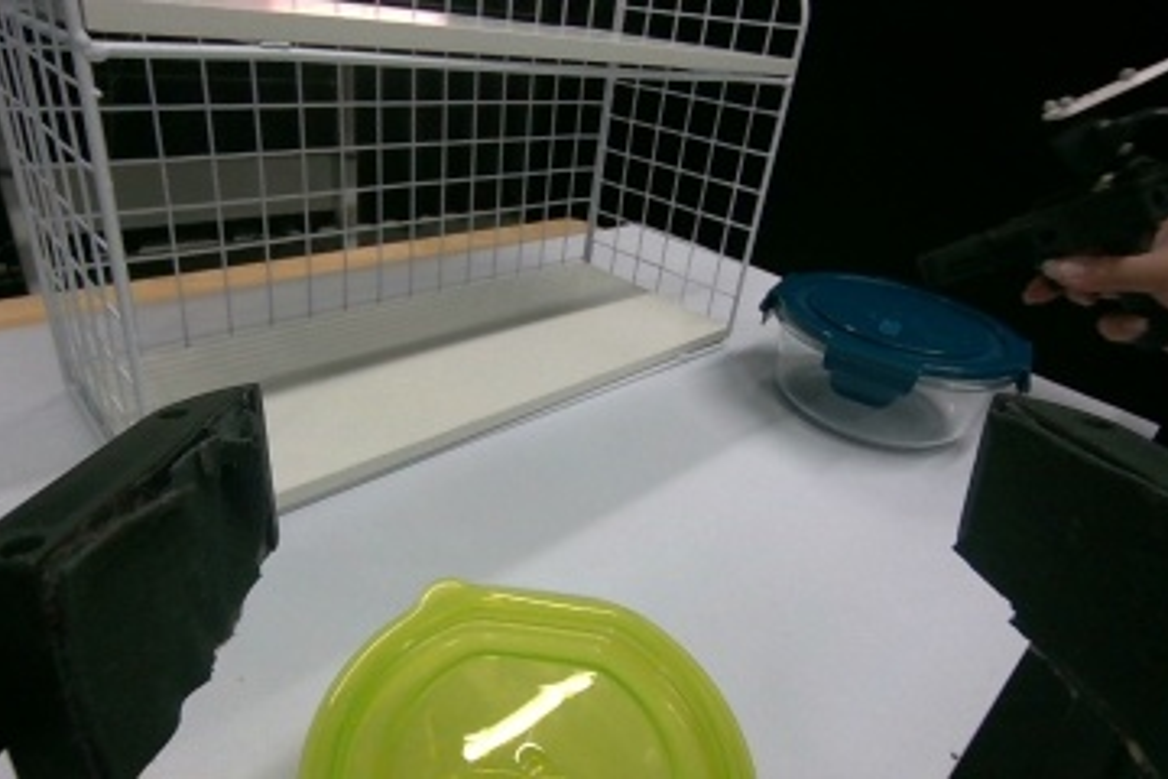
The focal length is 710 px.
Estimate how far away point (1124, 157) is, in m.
0.406
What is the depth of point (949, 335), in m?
0.428
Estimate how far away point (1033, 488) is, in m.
0.080
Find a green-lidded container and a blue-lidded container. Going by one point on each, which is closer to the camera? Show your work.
Green-lidded container: pixel (514, 683), depth ≈ 18.7 cm
Blue-lidded container: pixel (897, 365), depth ≈ 40.1 cm
Depths: 18.7 < 40.1
Closer: green-lidded container
